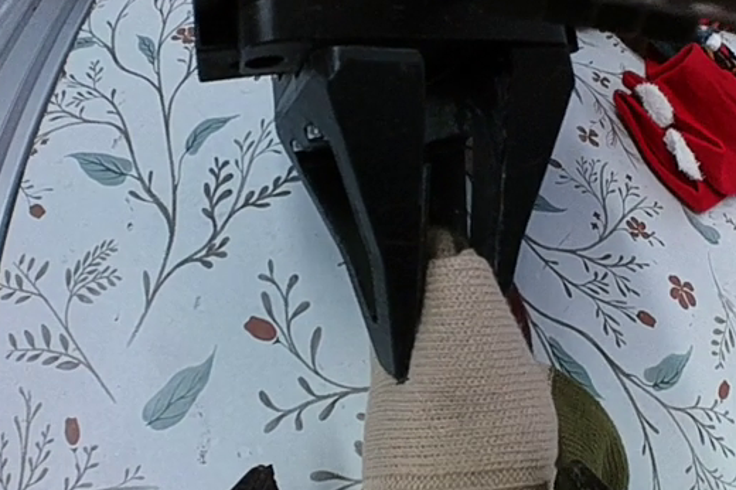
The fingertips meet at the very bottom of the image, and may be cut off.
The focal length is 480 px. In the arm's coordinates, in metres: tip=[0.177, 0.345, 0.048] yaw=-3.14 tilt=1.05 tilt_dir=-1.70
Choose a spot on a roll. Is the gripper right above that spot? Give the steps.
Roll: pixel (452, 445)
Where the gripper would land: (417, 488)
Error right in the image ~ 0.006 m
Error up in the image ~ 0.009 m
Image right, in the arm's axes = (cos(yaw), sin(yaw)) = (cos(-3.14), sin(-3.14)) = (-1.000, -0.002)
Image up, in the arm's axes = (-sin(yaw), cos(yaw)) = (0.002, -1.000)
Move = error right * image right + error up * image up = 0.006 * (-1.000, -0.002) + 0.009 * (0.002, -1.000) = (-0.006, -0.009) m
Goal = tip + move = (0.177, 0.345) + (-0.006, -0.009) = (0.171, 0.336) m
Length of the move = sqrt((-0.006)**2 + (-0.009)**2) = 0.011 m
Lined up (within 0.02 m)? 0.011 < 0.02, so yes
